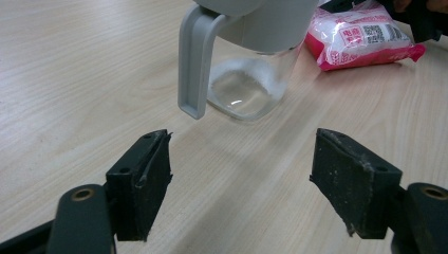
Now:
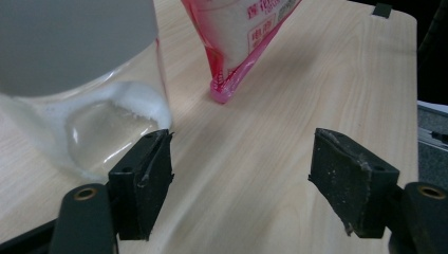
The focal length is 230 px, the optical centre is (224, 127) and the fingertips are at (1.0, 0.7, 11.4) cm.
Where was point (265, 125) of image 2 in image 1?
[345, 104]
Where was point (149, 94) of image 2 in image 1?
[266, 68]
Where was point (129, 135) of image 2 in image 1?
[251, 94]
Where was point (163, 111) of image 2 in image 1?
[271, 81]
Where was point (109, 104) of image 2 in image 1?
[240, 72]
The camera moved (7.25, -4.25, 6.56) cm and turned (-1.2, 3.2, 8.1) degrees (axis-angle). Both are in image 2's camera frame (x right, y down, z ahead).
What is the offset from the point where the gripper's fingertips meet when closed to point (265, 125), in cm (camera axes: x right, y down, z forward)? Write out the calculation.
Match in image 1: (345, 104)
Lens distortion: small
Corrected for the turn = (345, 104) rotated by (1.2, -3.2, -8.1) degrees = (325, 84)
Disparity in x = 325 - 265 = 60 px
Pixels from centre = 325 - 224 = 101 px
Depth = (focal length · move right - pixels from centre · move ahead) / disparity = (230 · 7.25 - 101 · 6.56) / 60 = (1667.5 - 662.56) / 60 = 1004.94 / 60 = 16.7 cm
Right of the camera = (x - centre x) · depth / focal length = (265 - 224) · 16.7 / 230 = 3.0 cm
Down from the camera = (y - centre y) · depth / focal length = (125 - 127) · 16.7 / 230 = -0.1 cm
Offset = (right, down, depth) - fingertips = (3.0, -0.1, 16.7) - (1.0, 0.7, 11.4) = (2.0, -0.8, 5.3) cm
Between the fingers? no
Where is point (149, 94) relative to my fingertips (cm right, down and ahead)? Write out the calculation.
Match in image 1: (266, 68)
Lens distortion: small
Corrected for the turn = (266, 68) rotated by (1.2, -3.2, -8.1) degrees = (244, 59)
Disparity in x = 244 - 149 = 95 px
Pixels from centre = 244 - 224 = 20 px
Depth = (focal length · move right - pixels from centre · move ahead) / disparity = (230 · 7.25 - 20 · 6.56) / 95 = (1667.5 - 131.2) / 95 = 1536.3 / 95 = 16.2 cm
Right of the camera = (x - centre x) · depth / focal length = (149 - 224) · 16.2 / 230 = -5.3 cm
Down from the camera = (y - centre y) · depth / focal length = (94 - 127) · 16.2 / 230 = -2.3 cm
Offset = (right, down, depth) - fingertips = (-5.3, -2.3, 16.2) - (1.0, 0.7, 11.4) = (-6.3, -3.0, 4.8) cm
Between the fingers? no
